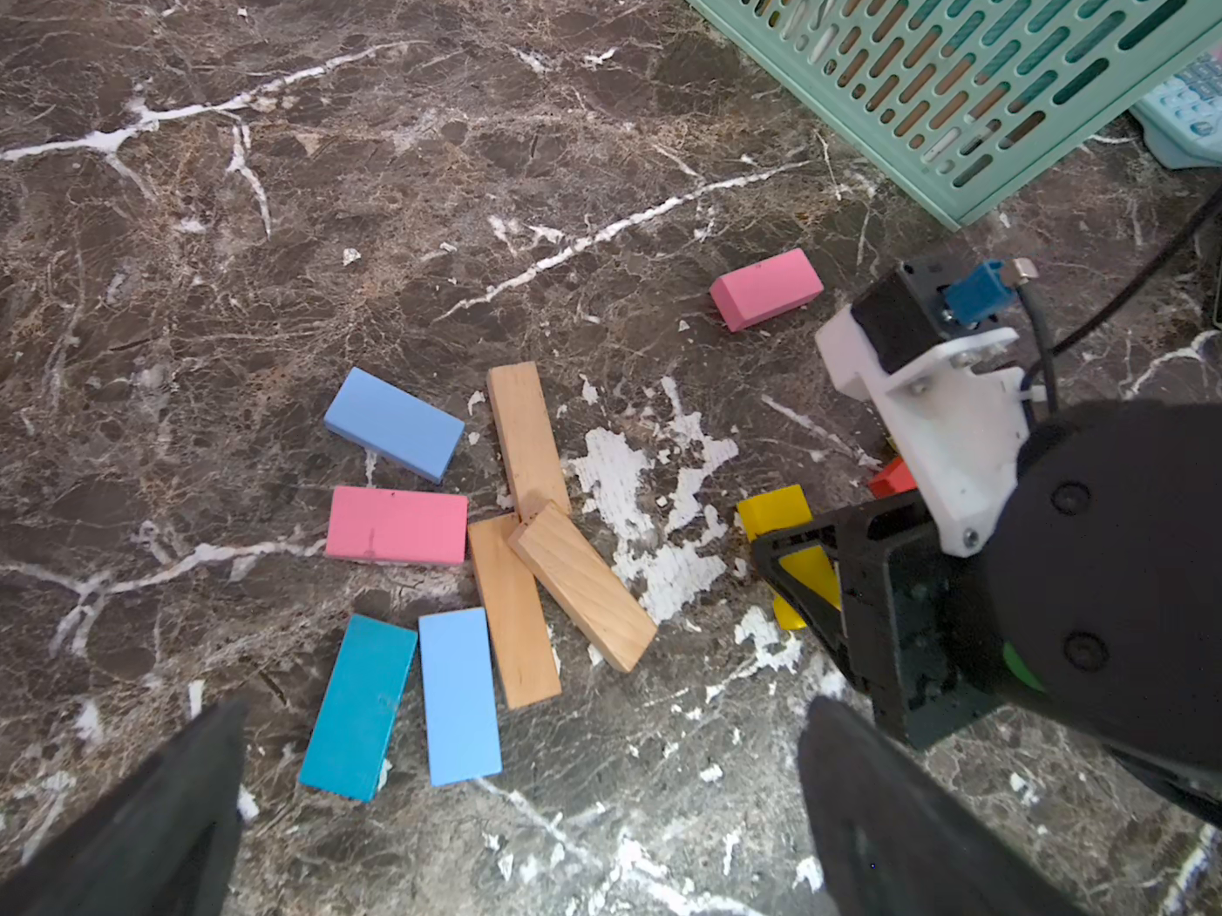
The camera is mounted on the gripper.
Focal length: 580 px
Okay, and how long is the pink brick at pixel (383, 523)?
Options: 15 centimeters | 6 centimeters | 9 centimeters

6 centimeters

